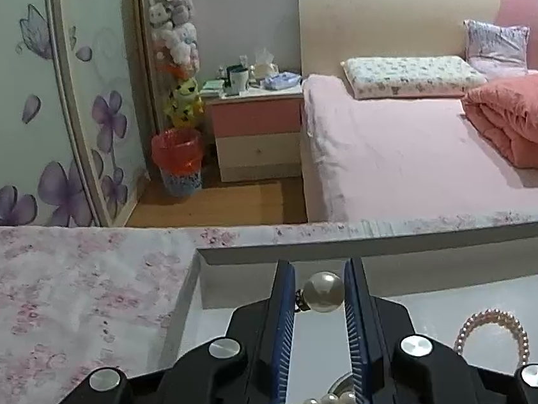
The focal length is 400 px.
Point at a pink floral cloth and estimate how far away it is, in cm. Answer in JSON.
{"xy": [0, 333], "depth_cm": 20.4}
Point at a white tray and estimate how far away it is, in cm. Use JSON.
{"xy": [192, 302], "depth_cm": 23.1}
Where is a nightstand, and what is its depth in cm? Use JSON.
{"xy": [253, 135], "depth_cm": 190.4}
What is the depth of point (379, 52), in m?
2.045
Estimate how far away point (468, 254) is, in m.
0.270
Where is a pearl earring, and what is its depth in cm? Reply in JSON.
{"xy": [322, 291], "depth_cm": 12.1}
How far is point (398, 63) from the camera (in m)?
1.883
